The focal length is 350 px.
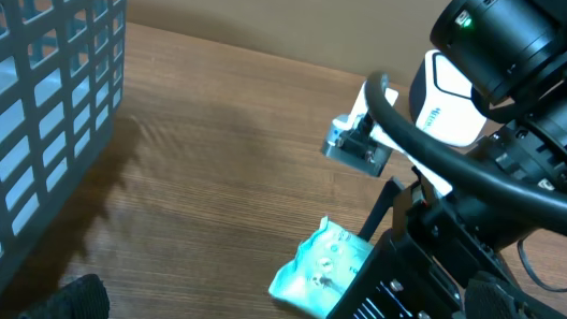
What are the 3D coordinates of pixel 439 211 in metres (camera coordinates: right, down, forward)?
(0.075, 0.025, 0.164)

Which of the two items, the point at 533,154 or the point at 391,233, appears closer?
the point at 533,154

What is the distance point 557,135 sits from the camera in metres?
0.139

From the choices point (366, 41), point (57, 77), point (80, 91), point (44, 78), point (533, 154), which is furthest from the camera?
point (366, 41)

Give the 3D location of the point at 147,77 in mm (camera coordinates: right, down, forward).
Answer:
(-175, -105, 453)

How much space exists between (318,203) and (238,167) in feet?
0.292

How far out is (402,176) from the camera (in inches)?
16.09

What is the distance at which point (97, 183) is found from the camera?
11.89 inches

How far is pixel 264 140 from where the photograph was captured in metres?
0.403

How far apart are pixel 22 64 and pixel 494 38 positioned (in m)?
0.218

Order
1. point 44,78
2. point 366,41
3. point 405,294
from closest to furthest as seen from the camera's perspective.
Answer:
1. point 405,294
2. point 44,78
3. point 366,41

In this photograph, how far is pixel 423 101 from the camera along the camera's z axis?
47.3cm

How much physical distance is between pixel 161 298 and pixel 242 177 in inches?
5.54

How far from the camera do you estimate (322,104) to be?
0.499m

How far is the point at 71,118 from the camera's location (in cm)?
23.2

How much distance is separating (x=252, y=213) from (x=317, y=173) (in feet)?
0.312

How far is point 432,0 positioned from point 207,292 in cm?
52.3

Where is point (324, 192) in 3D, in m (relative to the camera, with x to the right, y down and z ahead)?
(0.042, 0.034, 0.356)

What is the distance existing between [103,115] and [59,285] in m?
0.140

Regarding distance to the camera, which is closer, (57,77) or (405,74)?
(57,77)

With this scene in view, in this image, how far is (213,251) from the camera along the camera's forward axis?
27.4 cm

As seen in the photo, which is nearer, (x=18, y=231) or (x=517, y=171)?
(x=517, y=171)

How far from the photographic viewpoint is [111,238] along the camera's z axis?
10.34 inches
